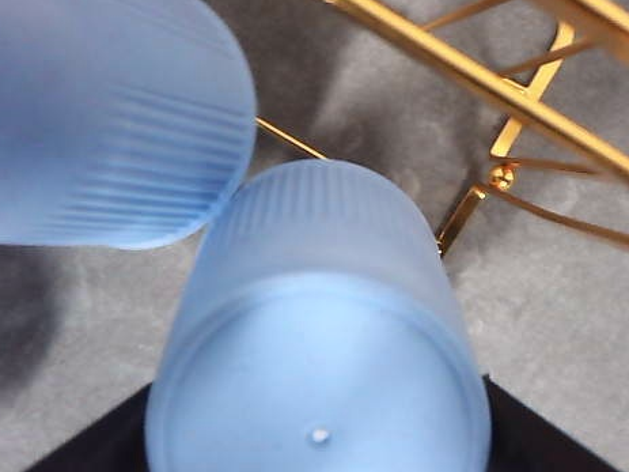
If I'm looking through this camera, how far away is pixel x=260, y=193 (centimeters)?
Pixel x=260, y=193 is at a depth of 12.9 centimeters.
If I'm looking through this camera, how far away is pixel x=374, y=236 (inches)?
Pixel x=374, y=236 sits 4.3 inches from the camera.
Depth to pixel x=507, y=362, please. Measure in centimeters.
Pixel x=507, y=362 lies at roughly 24.9 centimeters from the camera.
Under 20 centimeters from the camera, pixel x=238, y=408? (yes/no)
Yes.
